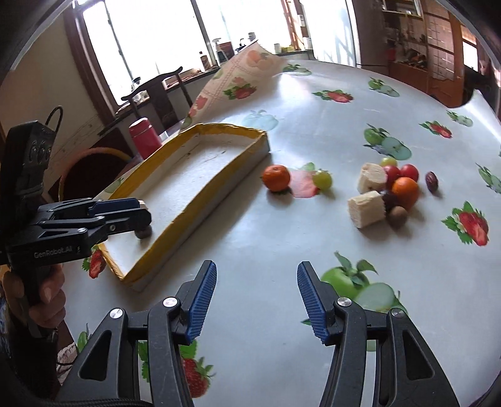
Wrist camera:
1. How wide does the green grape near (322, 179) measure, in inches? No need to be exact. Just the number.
1
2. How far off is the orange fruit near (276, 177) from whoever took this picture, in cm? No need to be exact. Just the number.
23
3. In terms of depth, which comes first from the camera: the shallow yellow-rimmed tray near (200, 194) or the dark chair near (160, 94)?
shallow yellow-rimmed tray
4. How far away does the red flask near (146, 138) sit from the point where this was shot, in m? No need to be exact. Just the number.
0.42
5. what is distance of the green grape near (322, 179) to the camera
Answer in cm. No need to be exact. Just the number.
22
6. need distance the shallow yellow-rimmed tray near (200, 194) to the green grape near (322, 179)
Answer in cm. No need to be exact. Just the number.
15
